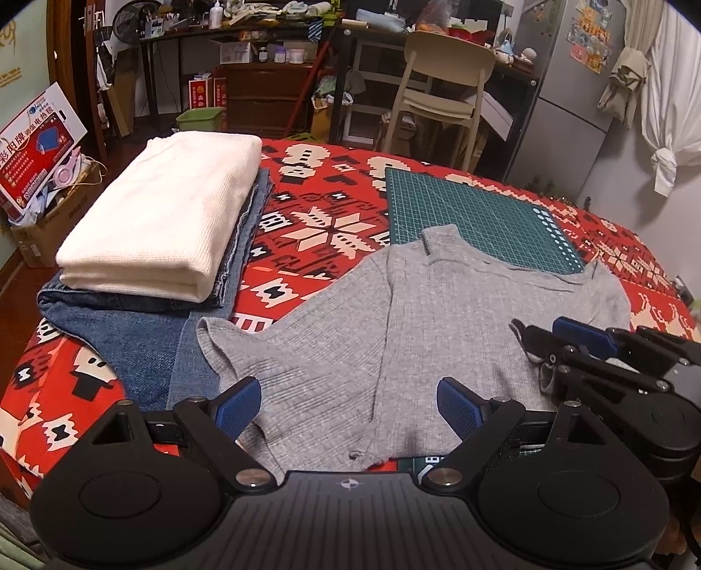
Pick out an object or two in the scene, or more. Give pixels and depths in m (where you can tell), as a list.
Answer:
- chair (443, 92)
- printed box (40, 145)
- patterned blanket (316, 219): 0.345 m
- folded knit (162, 215): 0.205 m
- sweater (460, 307): 0.275 m
- cutting mat (473, 211): 0.418 m

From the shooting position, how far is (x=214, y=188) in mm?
232

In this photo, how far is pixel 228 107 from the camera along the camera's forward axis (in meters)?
1.468

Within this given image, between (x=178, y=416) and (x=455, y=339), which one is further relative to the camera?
(x=455, y=339)

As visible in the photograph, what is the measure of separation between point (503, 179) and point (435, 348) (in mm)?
1639

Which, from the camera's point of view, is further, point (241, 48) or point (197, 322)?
point (241, 48)

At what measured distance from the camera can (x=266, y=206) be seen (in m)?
0.350

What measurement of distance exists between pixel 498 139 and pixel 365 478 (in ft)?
6.110

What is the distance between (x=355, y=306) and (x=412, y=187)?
0.249 m

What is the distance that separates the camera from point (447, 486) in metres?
0.057

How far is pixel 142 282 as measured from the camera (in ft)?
0.639

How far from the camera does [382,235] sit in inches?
13.53

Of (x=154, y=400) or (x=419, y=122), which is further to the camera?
(x=419, y=122)

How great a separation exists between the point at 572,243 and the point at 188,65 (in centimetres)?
233.3

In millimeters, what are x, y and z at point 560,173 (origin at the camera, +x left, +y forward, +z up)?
(-1154, 1422, 732)

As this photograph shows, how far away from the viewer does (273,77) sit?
1.330m

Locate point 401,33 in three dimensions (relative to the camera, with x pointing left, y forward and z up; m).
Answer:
(-0.224, 1.056, 1.200)

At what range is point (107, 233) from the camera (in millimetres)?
190
